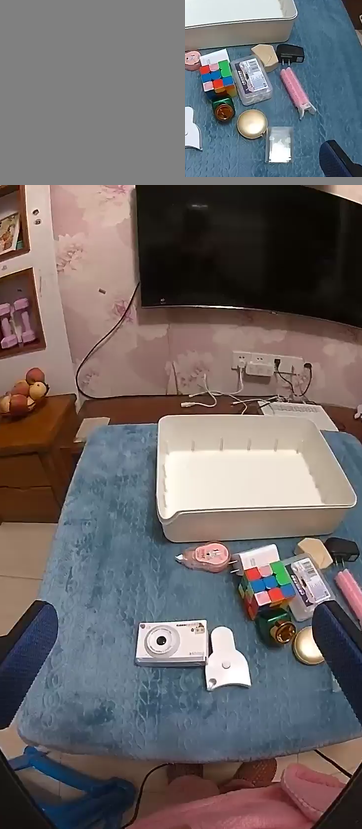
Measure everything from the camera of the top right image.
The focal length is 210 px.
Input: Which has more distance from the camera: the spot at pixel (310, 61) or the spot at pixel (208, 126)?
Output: The spot at pixel (310, 61)
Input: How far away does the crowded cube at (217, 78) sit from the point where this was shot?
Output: 13.8 inches
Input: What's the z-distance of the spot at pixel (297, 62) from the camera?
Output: 17.2 inches
